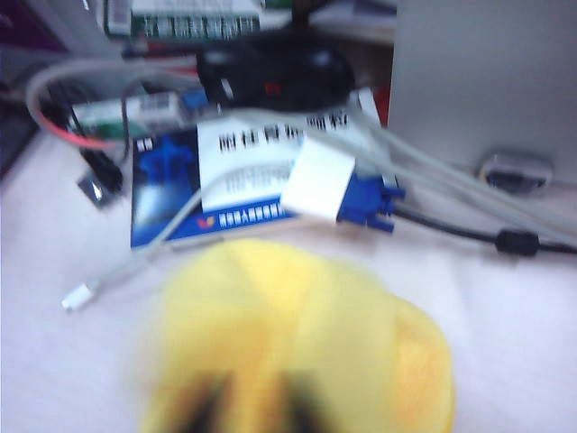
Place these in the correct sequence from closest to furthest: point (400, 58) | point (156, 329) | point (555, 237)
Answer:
point (400, 58) < point (555, 237) < point (156, 329)

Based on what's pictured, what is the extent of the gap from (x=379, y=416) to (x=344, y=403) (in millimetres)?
22

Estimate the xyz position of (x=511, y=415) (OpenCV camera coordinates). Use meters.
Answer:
(0.126, 0.116, 0.237)

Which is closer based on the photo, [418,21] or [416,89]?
[418,21]

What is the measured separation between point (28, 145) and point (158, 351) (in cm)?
23.4

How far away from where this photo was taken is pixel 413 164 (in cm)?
27.4

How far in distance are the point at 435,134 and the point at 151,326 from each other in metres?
0.235

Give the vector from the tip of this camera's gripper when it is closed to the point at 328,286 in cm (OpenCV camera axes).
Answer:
(2.9, 0.4, 13.9)

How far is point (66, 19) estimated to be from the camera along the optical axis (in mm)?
271

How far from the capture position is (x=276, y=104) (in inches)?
11.95

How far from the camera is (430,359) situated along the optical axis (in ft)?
0.816

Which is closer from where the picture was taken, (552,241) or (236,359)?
(236,359)

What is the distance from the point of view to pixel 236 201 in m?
0.293

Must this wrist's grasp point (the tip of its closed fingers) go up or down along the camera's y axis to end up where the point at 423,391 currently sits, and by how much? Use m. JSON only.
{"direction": "down", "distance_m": 0.066}

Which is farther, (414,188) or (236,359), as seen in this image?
(414,188)

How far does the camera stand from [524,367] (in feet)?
0.807

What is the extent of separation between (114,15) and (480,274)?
32.5cm

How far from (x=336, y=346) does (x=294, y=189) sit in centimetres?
10.5

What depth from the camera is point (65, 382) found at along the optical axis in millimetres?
282

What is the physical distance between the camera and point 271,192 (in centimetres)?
29.1

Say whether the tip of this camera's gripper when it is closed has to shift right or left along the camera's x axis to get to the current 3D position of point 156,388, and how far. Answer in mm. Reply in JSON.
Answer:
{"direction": "left", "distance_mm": 81}

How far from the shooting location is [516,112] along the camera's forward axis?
9.22 inches

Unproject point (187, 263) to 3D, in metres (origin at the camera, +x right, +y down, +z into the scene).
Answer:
(-0.079, 0.036, 0.304)

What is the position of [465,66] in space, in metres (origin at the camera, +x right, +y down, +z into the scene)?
(0.090, -0.078, 0.216)

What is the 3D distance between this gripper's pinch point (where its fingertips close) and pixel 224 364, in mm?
142

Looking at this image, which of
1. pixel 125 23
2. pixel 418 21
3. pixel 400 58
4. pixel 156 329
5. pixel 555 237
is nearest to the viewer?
pixel 418 21

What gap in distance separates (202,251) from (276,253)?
82mm
